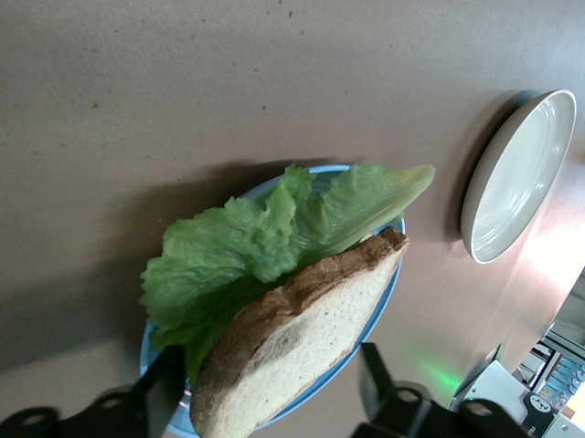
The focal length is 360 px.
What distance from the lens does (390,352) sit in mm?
423

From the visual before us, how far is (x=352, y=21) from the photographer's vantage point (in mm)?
190

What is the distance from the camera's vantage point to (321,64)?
189 millimetres

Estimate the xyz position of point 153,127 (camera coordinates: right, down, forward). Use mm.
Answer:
(-60, -41, 150)

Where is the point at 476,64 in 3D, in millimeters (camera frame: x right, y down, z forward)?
(145, -127, 280)

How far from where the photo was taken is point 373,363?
0.434 ft

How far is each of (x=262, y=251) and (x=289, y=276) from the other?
2.3 cm

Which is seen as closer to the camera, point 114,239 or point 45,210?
point 45,210

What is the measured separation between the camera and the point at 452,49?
25.3 cm

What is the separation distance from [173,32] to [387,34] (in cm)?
12.9

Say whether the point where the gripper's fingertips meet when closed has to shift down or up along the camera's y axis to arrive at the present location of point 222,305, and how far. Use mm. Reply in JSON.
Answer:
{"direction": "up", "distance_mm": 23}

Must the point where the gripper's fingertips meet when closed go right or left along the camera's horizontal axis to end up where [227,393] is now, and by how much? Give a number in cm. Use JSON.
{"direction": "left", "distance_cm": 1.8}

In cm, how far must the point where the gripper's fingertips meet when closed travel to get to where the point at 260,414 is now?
4.4

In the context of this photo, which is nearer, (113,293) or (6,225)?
(6,225)

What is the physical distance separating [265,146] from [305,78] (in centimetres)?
4.2

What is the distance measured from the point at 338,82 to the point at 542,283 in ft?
2.94

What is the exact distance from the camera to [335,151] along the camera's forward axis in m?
0.22

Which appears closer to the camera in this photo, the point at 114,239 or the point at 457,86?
the point at 114,239

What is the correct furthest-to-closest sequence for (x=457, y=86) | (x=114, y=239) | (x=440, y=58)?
1. (x=457, y=86)
2. (x=440, y=58)
3. (x=114, y=239)

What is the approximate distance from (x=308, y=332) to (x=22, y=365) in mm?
130

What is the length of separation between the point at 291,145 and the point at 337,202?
0.136ft

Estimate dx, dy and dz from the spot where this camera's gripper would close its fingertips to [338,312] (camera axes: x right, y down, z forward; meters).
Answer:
(0.033, -0.015, 0.024)

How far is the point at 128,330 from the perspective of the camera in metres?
0.18

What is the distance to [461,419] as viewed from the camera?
0.10 m

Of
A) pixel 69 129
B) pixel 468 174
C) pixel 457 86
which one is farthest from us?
pixel 468 174

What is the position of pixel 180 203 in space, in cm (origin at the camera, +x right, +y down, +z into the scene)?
(-5.6, -0.9, 17.2)

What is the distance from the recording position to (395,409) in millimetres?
103
